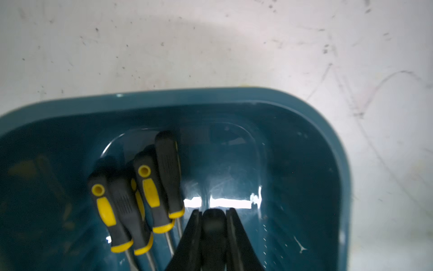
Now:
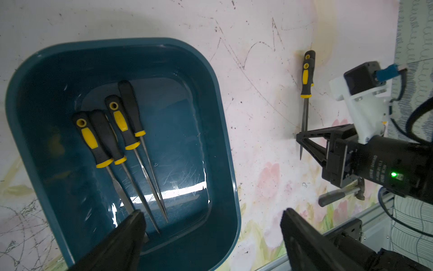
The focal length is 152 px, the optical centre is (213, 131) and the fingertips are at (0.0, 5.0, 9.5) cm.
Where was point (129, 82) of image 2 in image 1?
[173, 133]
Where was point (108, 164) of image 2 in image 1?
[127, 247]
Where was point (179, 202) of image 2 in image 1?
out of view
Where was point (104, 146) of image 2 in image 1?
[125, 224]
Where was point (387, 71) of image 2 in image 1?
out of view
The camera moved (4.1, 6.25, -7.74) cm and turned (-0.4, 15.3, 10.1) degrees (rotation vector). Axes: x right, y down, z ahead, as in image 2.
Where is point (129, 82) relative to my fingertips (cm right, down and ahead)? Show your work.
In image 1: (173, 133)
Lens distortion: small
With the camera's turn undone = (173, 133) rotated by (0.4, -15.3, -10.1) degrees = (126, 144)
Shift in y = 144 - 82 = 62 px
Pixels from centre = 144 - 131 = 13 px
Depth = (focal length * move down - pixels from centre * move ahead) / shift = (152 * 6.25 - 13 * (-7.74)) / 62 = (950 - (-100.62)) / 62 = 1050.62 / 62 = 16.9 cm
Right of the camera ≈ -9.4 cm
Down from the camera ≈ -5.2 cm
Offset = (right, down, depth) - fingertips = (-9.4, -5.2, 16.9) - (0.0, 5.0, 9.5) = (-9.4, -10.2, 7.4) cm
Between the fingers? no
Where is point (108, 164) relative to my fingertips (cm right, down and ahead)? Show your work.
In image 1: (127, 247)
Lens distortion: small
With the camera's turn undone = (127, 247) rotated by (0.4, -15.3, -10.1) degrees = (92, 288)
Shift in y = 288 - 164 = 124 px
Pixels from centre = 288 - 131 = 157 px
Depth = (focal length * move down - pixels from centre * move ahead) / shift = (152 * 6.25 - 157 * (-7.74)) / 124 = (950 - (-1215.18)) / 124 = 2165.18 / 124 = 17.5 cm
Right of the camera ≈ -12.1 cm
Down from the camera ≈ 3.5 cm
Offset = (right, down, depth) - fingertips = (-12.1, 3.5, 17.5) - (0.0, 5.0, 9.5) = (-12.1, -1.5, 8.0) cm
Between the fingers? no
